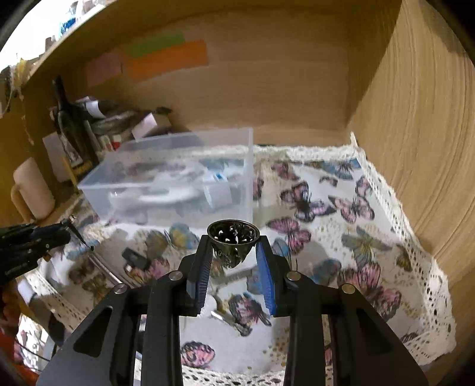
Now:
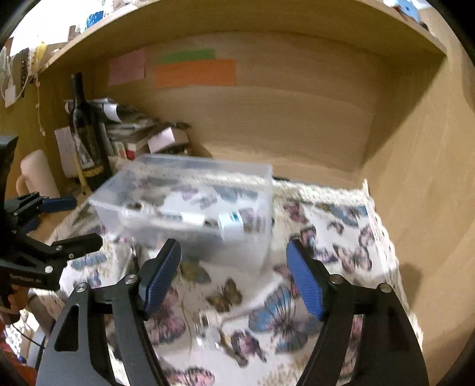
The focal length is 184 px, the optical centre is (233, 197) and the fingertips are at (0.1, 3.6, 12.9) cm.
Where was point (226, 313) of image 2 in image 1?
[220, 277]
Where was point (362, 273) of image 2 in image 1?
[364, 221]
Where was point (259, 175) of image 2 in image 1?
[243, 144]
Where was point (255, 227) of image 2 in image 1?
[242, 189]
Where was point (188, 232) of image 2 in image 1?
[176, 204]
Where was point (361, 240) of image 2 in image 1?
[358, 191]
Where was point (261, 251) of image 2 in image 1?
[251, 211]
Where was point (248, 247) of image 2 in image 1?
[238, 207]
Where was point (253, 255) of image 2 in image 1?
[243, 214]
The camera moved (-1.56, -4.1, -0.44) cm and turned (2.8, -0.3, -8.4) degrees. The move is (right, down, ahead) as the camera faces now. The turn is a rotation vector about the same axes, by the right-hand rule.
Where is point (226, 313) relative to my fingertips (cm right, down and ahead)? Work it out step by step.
In image 1: (220, 277)
Lens distortion: too large to triangulate
Depth ≈ 16.9 cm
Right of the camera ≈ -0.8 cm
Down from the camera ≈ 12.5 cm
From the fingertips = (right, down, depth) − fingertips = (-0.8, 12.5, 16.9) − (0.1, 3.6, 12.9) = (-0.9, 8.9, 4.0) cm
If I closed now, would that point be between the fingertips? no
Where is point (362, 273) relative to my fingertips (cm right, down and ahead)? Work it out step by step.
In image 1: (364, 221)
Lens distortion: too large to triangulate
Depth ≈ 20.0 cm
Right of the camera ≈ 18.6 cm
Down from the camera ≈ 11.0 cm
From the fingertips = (right, down, depth) − fingertips = (18.6, 11.0, 20.0) − (0.1, 3.6, 12.9) = (18.5, 7.4, 7.1) cm
If I closed now, would that point be between the fingertips? no
